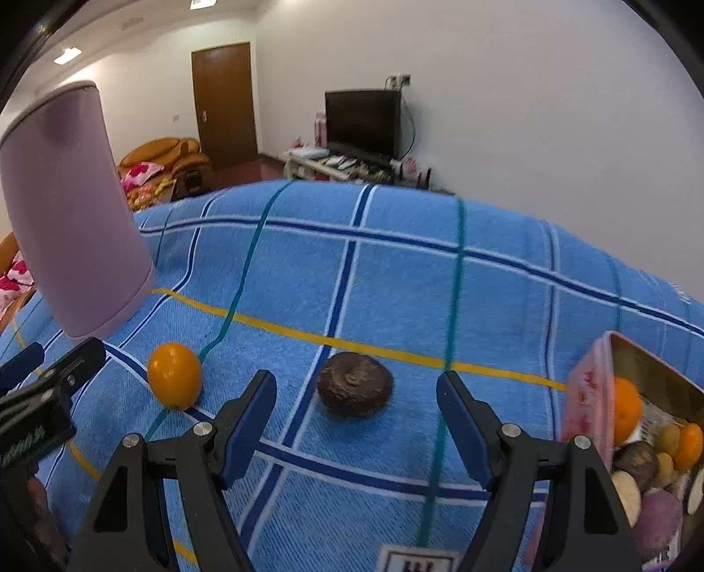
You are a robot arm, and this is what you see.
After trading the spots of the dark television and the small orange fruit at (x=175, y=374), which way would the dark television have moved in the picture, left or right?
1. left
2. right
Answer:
1. left
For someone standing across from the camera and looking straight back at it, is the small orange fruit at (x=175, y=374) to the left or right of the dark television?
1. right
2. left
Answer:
1. right
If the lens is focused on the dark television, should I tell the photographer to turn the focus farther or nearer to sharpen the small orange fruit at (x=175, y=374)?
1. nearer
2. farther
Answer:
1. nearer
